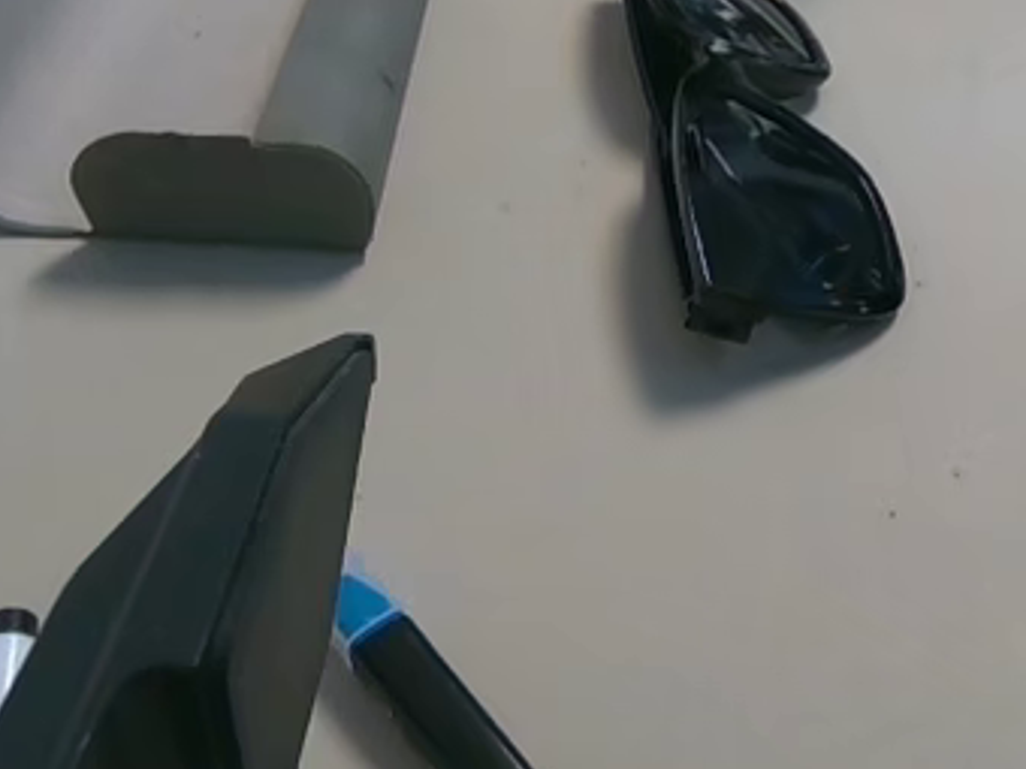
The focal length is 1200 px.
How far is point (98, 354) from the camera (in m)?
0.231
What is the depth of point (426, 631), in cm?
19.3
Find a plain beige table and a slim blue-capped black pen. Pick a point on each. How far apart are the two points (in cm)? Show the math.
Plain beige table: pixel (936, 1), depth ≈ 34.9 cm
Slim blue-capped black pen: pixel (448, 713), depth ≈ 17.5 cm
Gap across the image ≈ 19.6 cm
Depth gap = 34.9 - 17.5 = 17.4 cm
Total distance = √(gap across the image² + depth gap²) = √(19.6² + 17.4²) = 26.2 cm
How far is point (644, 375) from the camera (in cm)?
23.6
